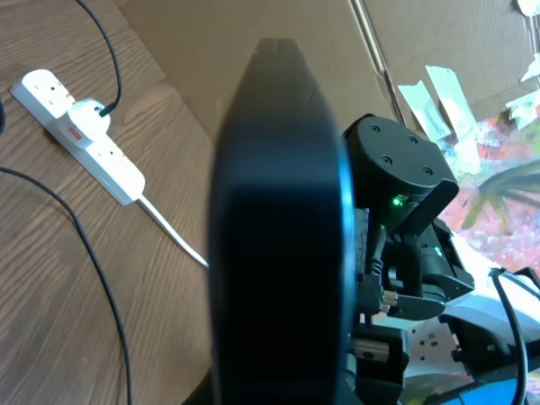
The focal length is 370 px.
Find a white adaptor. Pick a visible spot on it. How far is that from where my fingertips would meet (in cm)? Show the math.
Where the fingertips would meet: pixel (276, 332), depth ≈ 9.5 cm
White adaptor: pixel (70, 118), depth ≈ 44.6 cm
Forward = object depth − fingertip depth = 44.6 − 9.5 = 35.1 cm
Right of the fingertips ≈ -25.6 cm
Down from the fingertips ≈ -13.7 cm
Distance = √(forward² + right² + down²) = √(35.1² + (-25.6)² + (-13.7)²) = 45.6 cm
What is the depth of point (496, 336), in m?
0.396
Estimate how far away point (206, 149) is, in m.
0.873
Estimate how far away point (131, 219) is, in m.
0.548
